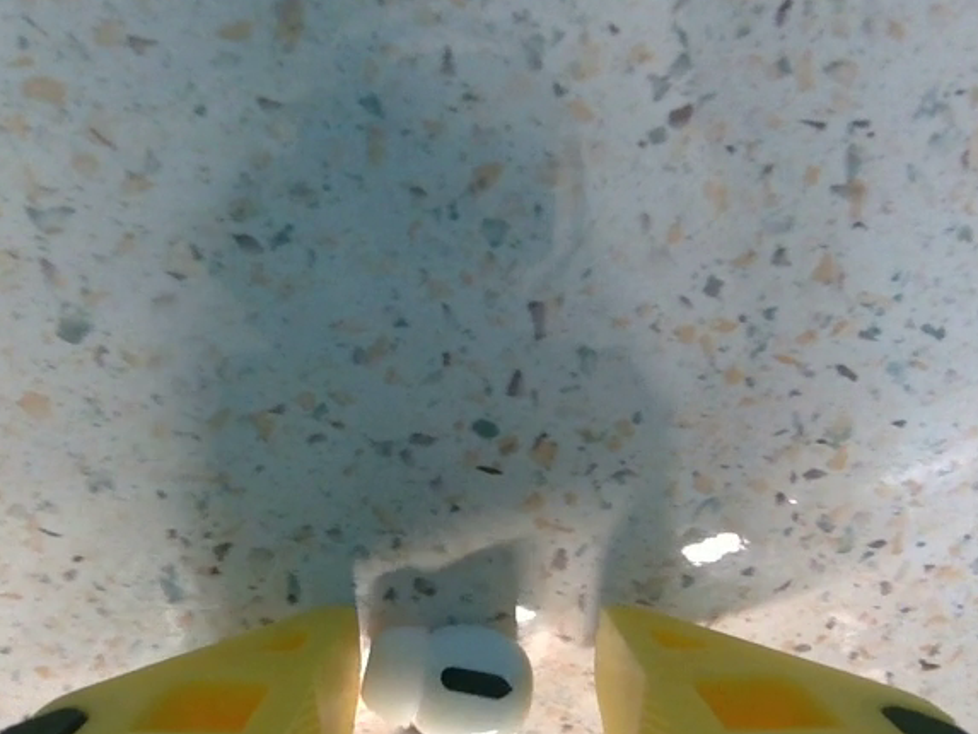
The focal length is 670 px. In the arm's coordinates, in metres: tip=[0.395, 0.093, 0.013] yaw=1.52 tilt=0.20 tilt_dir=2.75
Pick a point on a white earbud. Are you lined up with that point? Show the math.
White earbud: at (448, 685)
Spot straight below the gripper: (476, 639)
Gap right in the image ≈ -0.004 m
Gap up in the image ≈ 0.002 m
Image right, in the arm's axes = (cos(yaw), sin(yaw)) = (cos(1.52), sin(1.52)) = (0.051, 0.999)
Image up, in the arm's axes = (-sin(yaw), cos(yaw)) = (-0.999, 0.051)
Move = gap right × image right + gap up × image up = -0.004 × (0.051, 0.999) + 0.002 × (-0.999, 0.051) = (-0.002, -0.004) m
Goal = tip + move = (0.395, 0.093) + (-0.002, -0.004) = (0.393, 0.089) m
Distance to move = √((-0.002)² + (-0.004)²) = 0.004 m
Lined up (within 0.02 m)? 0.004 < 0.02, so yes
